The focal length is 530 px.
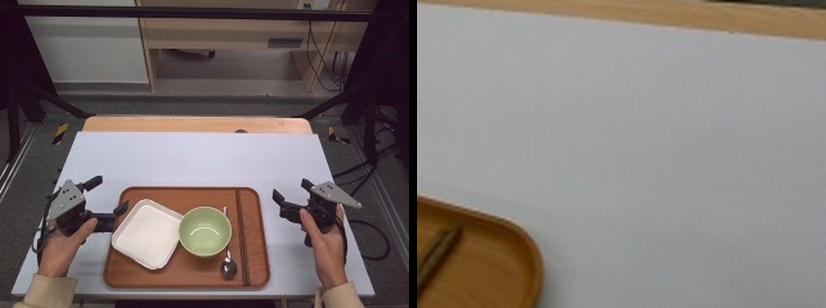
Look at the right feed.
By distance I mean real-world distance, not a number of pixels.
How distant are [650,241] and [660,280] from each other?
21 millimetres

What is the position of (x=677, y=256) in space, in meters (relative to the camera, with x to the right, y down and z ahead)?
(0.023, 0.043, 0.230)

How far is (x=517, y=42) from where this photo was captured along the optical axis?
0.387 meters

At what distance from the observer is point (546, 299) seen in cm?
21.4

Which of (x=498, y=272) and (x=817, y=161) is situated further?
(x=817, y=161)

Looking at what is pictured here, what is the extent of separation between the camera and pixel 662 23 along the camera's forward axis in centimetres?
43.6

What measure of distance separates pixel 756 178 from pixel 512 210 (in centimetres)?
11.9

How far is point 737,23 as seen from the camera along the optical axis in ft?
1.408

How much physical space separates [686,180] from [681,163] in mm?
14

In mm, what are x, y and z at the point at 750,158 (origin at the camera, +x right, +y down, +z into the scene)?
(64, 2, 275)

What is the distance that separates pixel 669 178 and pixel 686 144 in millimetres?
28

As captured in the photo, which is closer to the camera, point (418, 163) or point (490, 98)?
point (418, 163)

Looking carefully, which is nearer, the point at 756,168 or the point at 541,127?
the point at 756,168

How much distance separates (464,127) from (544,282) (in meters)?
0.126

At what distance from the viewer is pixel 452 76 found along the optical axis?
0.354 metres

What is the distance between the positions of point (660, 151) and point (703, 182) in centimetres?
3.1

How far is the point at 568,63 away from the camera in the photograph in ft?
1.180

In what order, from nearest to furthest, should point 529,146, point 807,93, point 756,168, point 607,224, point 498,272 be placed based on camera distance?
point 498,272, point 607,224, point 756,168, point 529,146, point 807,93

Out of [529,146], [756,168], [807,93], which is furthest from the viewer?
[807,93]

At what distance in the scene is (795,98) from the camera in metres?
0.315

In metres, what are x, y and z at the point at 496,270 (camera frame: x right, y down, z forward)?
(-0.053, 0.049, 0.221)

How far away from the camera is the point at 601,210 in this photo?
251 mm

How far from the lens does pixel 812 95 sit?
317 mm
